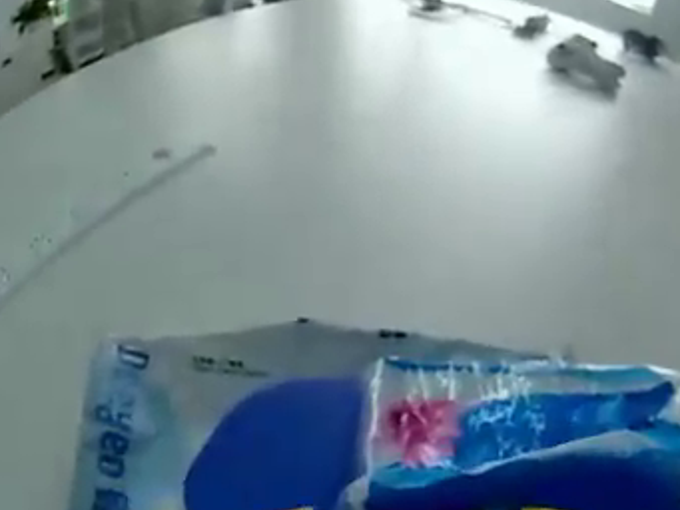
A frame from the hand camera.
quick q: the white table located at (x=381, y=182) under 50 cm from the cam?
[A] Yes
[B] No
[A]
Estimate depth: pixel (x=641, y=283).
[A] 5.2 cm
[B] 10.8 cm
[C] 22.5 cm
[C]
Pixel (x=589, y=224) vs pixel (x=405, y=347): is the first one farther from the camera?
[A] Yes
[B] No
[A]
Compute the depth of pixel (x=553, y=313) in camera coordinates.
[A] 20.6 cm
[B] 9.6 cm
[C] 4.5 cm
[A]
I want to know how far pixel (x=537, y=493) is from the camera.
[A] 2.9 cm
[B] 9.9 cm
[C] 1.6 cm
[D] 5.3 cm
[B]
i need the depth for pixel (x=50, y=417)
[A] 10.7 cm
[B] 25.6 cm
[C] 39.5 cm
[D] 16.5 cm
[D]
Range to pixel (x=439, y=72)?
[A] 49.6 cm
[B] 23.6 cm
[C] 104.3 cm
[A]
